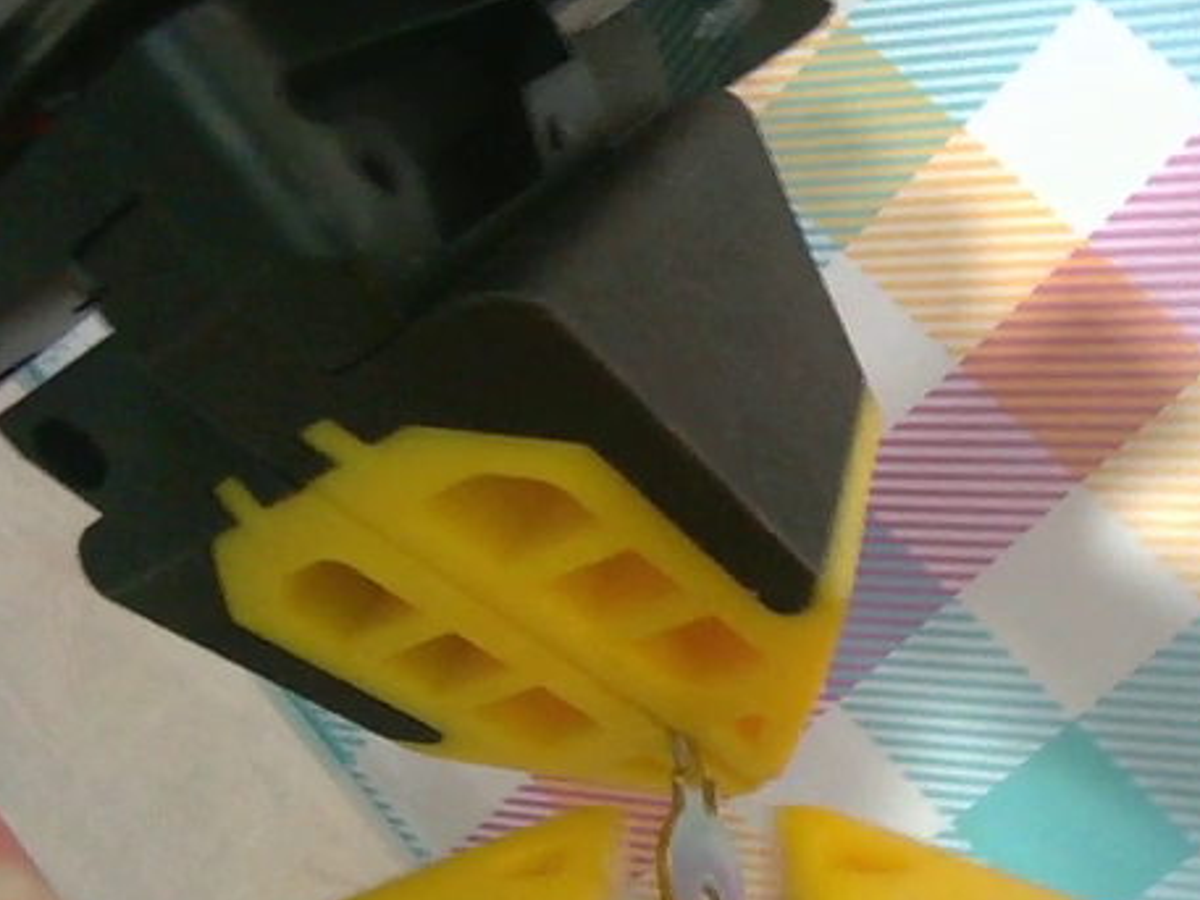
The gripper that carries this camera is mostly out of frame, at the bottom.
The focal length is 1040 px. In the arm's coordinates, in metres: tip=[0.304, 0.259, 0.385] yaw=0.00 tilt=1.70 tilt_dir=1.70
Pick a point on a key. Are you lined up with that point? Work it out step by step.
Key: at (699, 859)
Going straight down, the gripper lands at: (679, 878)
Offset right in the picture ≈ 0.002 m
Offset up in the picture ≈ 0.003 m
Picture right, in the arm's axes = (cos(yaw), sin(yaw)) = (cos(0.00), sin(0.00)) = (1.000, 0.000)
Picture up, in the arm's axes = (-sin(yaw), cos(yaw)) = (0.000, 1.000)
Move = offset right · picture right + offset up · picture up = 0.002 · (1.000, 0.000) + 0.003 · (0.000, 1.000) = (0.002, 0.003) m
Target = tip + move = (0.304, 0.259) + (0.002, 0.003) = (0.306, 0.262) m
Length of the move = √(0.002² + 0.003²) = 0.004 m
Lined up (within 0.02 m)? 0.004 < 0.02, so yes
